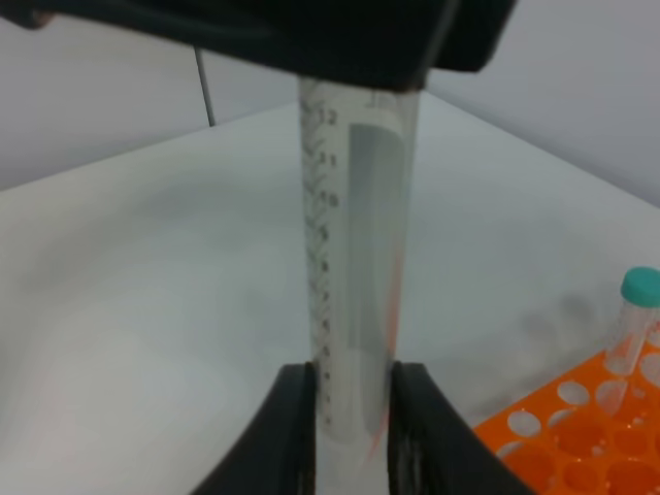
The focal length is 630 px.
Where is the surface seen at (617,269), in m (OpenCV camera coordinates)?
(0.226, 0.017, 0.504)

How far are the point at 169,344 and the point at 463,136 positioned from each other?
395mm

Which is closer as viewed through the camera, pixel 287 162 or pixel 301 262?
pixel 301 262

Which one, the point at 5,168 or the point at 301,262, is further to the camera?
the point at 5,168

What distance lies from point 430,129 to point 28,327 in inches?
17.55

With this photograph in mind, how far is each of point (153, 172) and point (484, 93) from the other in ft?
1.218

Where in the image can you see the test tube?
(355, 258)

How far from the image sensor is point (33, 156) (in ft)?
2.062

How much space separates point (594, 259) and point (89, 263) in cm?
41.5

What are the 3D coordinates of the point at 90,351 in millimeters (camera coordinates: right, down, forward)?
(-171, 73, 448)

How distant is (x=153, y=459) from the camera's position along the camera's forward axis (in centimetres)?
8.5

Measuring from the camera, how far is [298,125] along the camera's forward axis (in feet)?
2.326

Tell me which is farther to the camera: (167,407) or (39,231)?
(39,231)

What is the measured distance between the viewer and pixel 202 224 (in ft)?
1.852

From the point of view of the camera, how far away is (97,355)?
1.457 ft

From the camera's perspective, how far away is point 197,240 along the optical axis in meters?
0.546

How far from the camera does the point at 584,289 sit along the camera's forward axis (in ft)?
1.598

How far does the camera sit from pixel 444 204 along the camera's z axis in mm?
582
